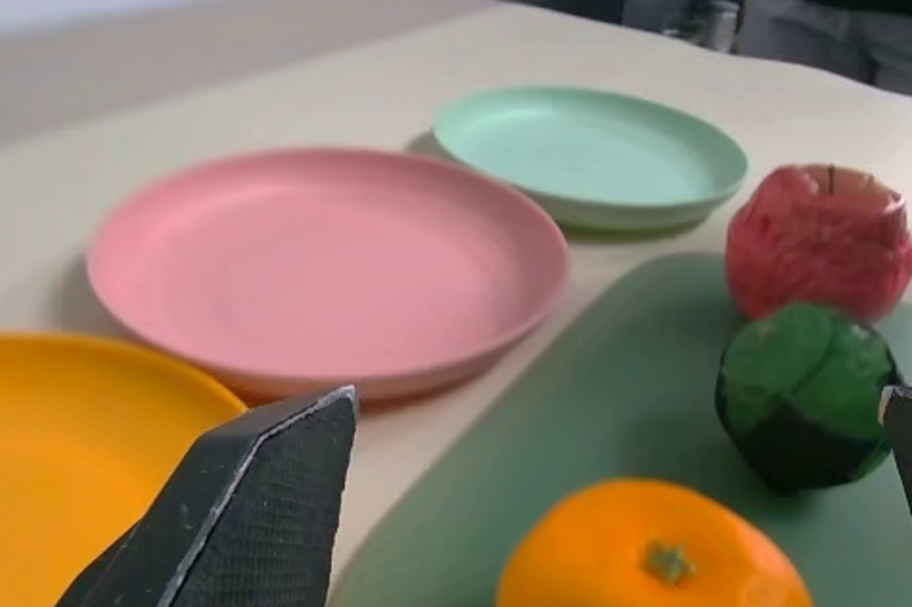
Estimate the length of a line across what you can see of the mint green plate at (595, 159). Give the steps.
Real span: about 18.0 cm
Opposite edges: (435, 135), (740, 182)
Span in pixels = sqrt((740 - 435)^2 + (182 - 135)^2) = 309 px
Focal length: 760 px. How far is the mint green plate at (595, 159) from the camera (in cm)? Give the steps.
Depth = focal length * real span / span in pixels = 760 * 18.0 / 309 = 44.3 cm
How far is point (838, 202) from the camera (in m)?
0.294
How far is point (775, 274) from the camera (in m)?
0.300
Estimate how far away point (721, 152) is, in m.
0.477
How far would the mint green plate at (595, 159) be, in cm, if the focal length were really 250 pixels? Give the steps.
Depth = focal length * real span / span in pixels = 250 * 18.0 / 309 = 14.6 cm
